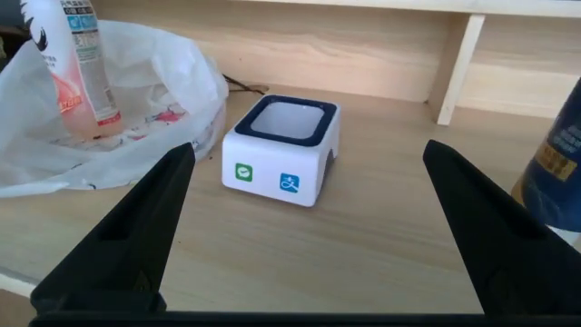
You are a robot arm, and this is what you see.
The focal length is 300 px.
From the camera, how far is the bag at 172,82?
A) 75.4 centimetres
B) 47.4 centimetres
B) 47.4 centimetres
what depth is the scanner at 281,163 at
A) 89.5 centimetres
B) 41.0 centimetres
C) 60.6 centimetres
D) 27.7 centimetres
D) 27.7 centimetres
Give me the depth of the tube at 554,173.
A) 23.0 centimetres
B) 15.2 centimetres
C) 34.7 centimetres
A) 23.0 centimetres
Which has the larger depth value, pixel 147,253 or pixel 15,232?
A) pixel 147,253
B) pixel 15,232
B) pixel 15,232
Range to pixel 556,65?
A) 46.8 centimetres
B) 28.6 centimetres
A) 46.8 centimetres
